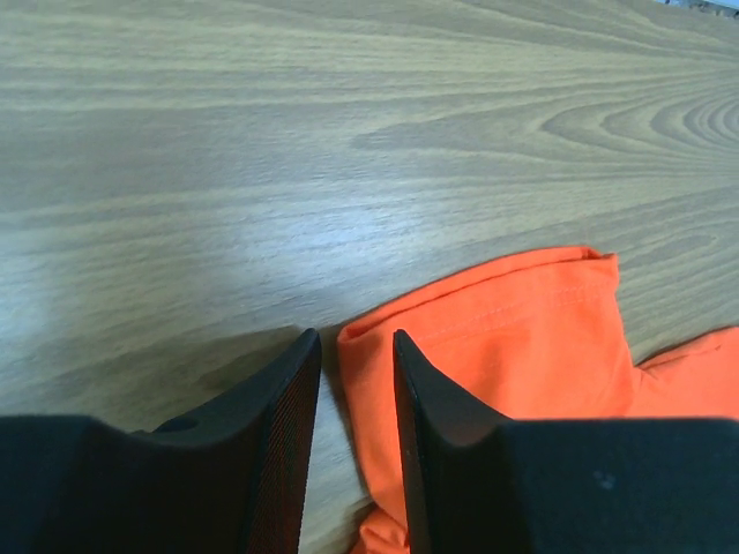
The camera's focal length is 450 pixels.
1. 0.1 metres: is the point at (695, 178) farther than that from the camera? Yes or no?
Yes.
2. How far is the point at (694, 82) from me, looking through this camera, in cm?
Approximately 27.3 centimetres.
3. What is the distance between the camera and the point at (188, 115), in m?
Maybe 0.130 metres.
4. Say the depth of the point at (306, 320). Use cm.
Roughly 15.3 centimetres from the viewpoint.
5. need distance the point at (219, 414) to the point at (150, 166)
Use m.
approx 0.081 metres
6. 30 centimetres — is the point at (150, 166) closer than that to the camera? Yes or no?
Yes.
